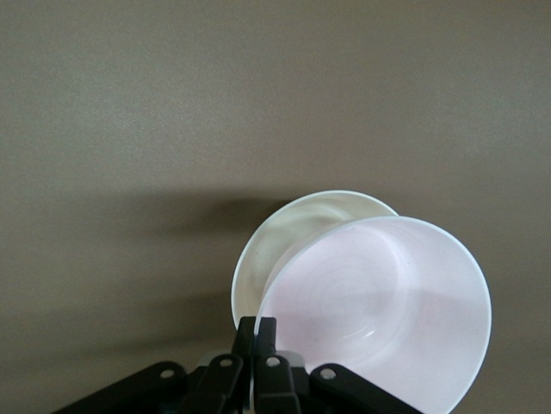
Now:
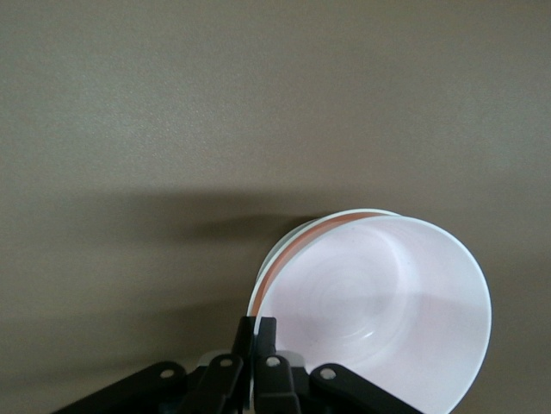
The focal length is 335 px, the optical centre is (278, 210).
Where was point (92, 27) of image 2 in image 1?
[89, 29]
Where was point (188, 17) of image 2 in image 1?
[177, 19]
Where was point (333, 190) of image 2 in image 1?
[313, 176]
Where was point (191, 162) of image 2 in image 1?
[182, 151]
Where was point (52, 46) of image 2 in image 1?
[53, 47]
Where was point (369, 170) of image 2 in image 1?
[346, 157]
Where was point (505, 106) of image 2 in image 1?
[473, 97]
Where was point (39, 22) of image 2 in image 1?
[41, 26]
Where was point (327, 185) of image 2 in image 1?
[307, 171]
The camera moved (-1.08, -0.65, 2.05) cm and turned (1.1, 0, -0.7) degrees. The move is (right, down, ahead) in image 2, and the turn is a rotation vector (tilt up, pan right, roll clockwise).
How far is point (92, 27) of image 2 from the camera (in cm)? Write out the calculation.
In image 1: (89, 29)
Lens distortion: small
Without the rotation = (89, 29) rotated by (-1.1, 0, 0.7) degrees = (93, 35)
Parallax in y = 35 − 27 = 8 px, too small to triangulate
Depth ≈ 17.4 cm
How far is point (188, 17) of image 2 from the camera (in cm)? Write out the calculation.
In image 1: (177, 19)
Lens distortion: small
Without the rotation = (177, 19) rotated by (-1.1, 0, 0.7) degrees = (180, 26)
Parallax in y = 26 − 17 = 9 px, too small to triangulate
Depth ≈ 18.3 cm
